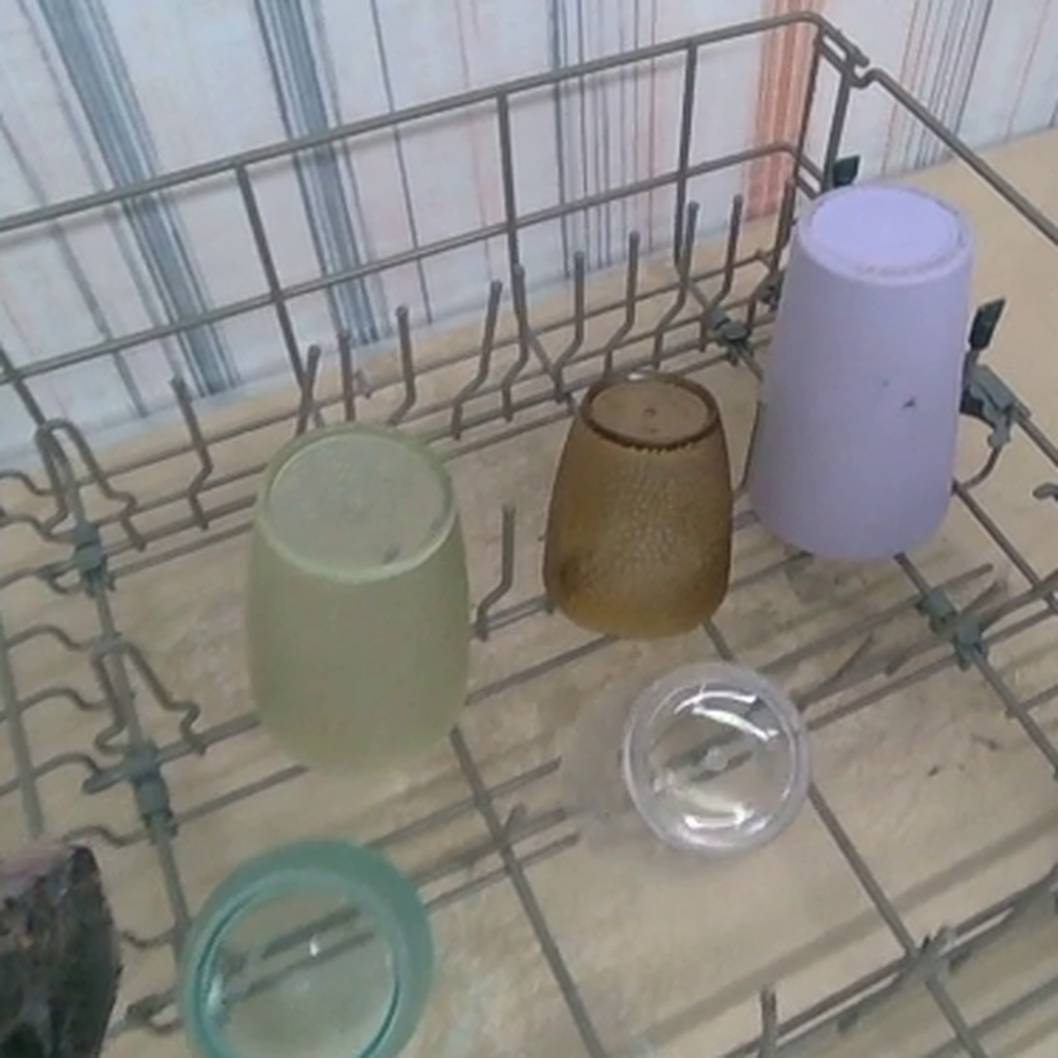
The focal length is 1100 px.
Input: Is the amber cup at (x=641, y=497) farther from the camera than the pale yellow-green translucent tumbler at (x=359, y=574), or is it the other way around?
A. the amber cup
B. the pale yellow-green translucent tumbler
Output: A.
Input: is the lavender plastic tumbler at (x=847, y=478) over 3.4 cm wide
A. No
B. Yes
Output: B.
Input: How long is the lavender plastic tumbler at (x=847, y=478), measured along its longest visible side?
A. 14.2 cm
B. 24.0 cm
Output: A.
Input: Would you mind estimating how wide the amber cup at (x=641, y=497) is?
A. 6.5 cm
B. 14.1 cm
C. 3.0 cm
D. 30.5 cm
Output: A.
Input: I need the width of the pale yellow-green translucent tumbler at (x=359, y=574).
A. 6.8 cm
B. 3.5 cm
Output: A.
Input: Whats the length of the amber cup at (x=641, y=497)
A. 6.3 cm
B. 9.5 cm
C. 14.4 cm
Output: B.
